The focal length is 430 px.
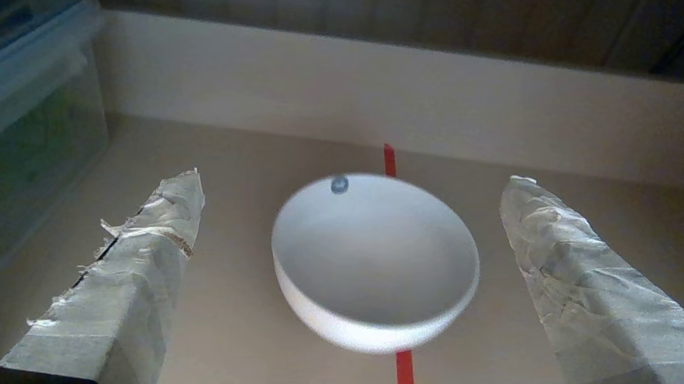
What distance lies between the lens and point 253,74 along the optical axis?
0.39 meters

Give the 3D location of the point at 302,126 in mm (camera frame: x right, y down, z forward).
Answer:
(-38, -61, 407)

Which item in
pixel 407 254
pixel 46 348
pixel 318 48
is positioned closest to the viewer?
pixel 46 348

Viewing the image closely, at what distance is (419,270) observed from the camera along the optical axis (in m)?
0.26

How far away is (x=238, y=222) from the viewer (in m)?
0.31

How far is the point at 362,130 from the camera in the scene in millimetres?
410

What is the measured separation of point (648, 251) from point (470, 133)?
0.557 ft

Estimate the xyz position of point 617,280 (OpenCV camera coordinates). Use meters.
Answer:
(0.059, 0.019, 0.094)

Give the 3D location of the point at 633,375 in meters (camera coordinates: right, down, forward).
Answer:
(0.053, 0.034, 0.080)

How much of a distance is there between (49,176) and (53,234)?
0.05 m

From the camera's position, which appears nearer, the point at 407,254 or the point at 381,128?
the point at 407,254

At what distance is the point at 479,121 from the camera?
1.310 feet

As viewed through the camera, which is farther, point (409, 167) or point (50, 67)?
point (409, 167)

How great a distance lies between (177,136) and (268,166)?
91mm

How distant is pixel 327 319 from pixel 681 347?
0.14m

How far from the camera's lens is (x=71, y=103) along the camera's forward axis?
308mm

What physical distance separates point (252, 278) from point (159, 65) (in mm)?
228

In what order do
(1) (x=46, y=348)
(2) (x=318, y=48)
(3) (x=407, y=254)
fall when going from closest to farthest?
(1) (x=46, y=348), (3) (x=407, y=254), (2) (x=318, y=48)

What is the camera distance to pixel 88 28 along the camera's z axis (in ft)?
1.00

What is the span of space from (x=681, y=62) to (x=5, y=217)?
553 millimetres

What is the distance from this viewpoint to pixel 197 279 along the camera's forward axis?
269 mm

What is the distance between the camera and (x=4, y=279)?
24.6 cm

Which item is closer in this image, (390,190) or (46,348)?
(46,348)
